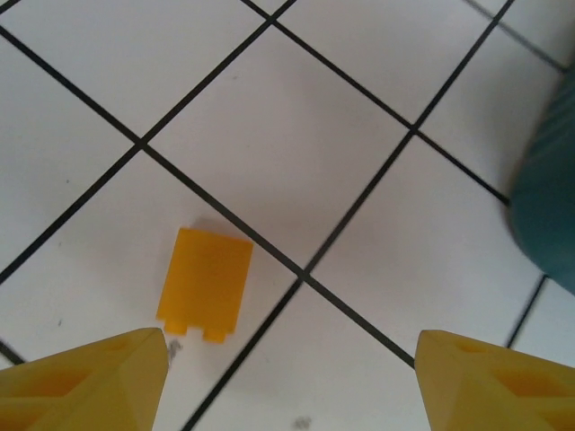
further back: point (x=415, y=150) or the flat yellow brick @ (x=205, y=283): Point (x=415, y=150)
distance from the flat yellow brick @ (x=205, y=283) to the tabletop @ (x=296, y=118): 9.6 cm
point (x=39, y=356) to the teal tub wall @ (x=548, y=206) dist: 22.4 cm
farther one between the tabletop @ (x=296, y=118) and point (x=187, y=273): The tabletop @ (x=296, y=118)
